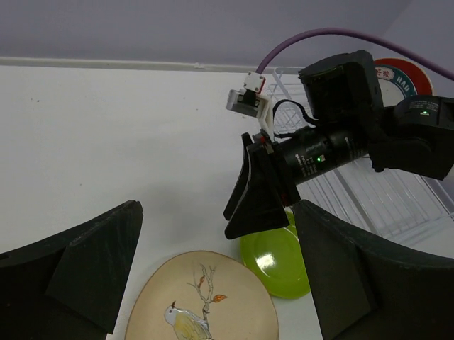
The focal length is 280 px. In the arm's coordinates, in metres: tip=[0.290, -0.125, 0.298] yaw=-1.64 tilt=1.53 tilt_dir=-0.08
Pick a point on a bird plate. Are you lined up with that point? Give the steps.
Bird plate: at (202, 295)
Where the gripper would land if lowered straight down: (160, 305)
Error right in the picture ~ 0.056 m
Error up in the picture ~ 0.017 m
Picture right, in the arm's axes = (cos(yaw), sin(yaw)) = (cos(-1.64), sin(-1.64)) = (-0.069, -0.998)
Picture up, in the arm's axes = (-sin(yaw), cos(yaw)) = (0.998, -0.069)
Move = error right * picture right + error up * picture up = 0.056 * (-0.069, -0.998) + 0.017 * (0.998, -0.069) = (0.013, -0.057) m
Target = tip + move = (0.290, -0.125) + (0.013, -0.057) = (0.303, -0.182) m
Distance to move = sqrt(0.013**2 + (-0.057)**2) = 0.058 m
Lined up (within 0.02 m)? 0.058 >= 0.02, so no
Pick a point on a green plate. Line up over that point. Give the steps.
Green plate: at (270, 253)
Where the gripper would land if lowered straight down: (160, 305)
Error right in the picture ~ 0.170 m
Error up in the picture ~ 0.093 m
Picture right, in the arm's axes = (cos(yaw), sin(yaw)) = (cos(-1.64), sin(-1.64)) = (-0.069, -0.998)
Picture up, in the arm's axes = (-sin(yaw), cos(yaw)) = (0.998, -0.069)
Move = error right * picture right + error up * picture up = 0.170 * (-0.069, -0.998) + 0.093 * (0.998, -0.069) = (0.081, -0.176) m
Target = tip + move = (0.290, -0.125) + (0.081, -0.176) = (0.371, -0.301) m
Distance to move = sqrt(0.081**2 + (-0.176)**2) = 0.194 m
Lined up before the move (within 0.02 m)? 0.194 >= 0.02, so no
